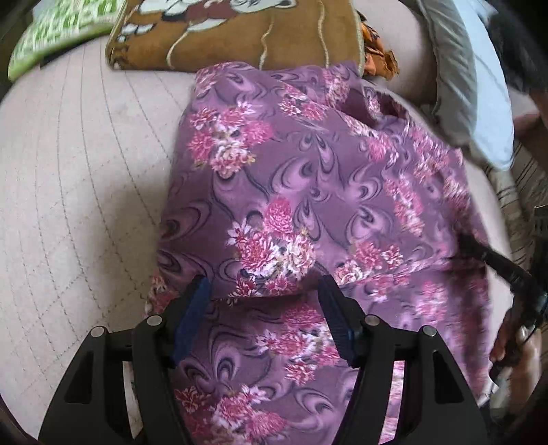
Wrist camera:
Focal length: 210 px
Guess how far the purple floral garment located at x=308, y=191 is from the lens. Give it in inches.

5.1 inches.

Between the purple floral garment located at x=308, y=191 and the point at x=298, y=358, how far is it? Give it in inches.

4.2 inches.

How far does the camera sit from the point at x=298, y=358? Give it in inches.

4.4 inches.

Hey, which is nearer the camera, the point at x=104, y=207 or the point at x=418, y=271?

The point at x=104, y=207.

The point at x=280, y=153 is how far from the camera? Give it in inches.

5.0 inches.

